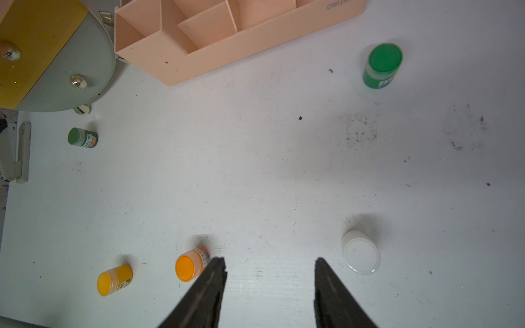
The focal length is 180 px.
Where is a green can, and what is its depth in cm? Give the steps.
Pixel: (385, 58)
Endpoints: (368, 58), (396, 72)
Apparent size = sqrt((396 - 368)^2 + (72 - 58)^2) = 31 px
Physical size ≈ 3.2 cm
Distance = focal length * physical size / apparent size = 180 * 3.2 / 31 = 18.6 cm
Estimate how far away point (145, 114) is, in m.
0.351
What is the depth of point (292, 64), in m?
0.267
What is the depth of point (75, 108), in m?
0.390
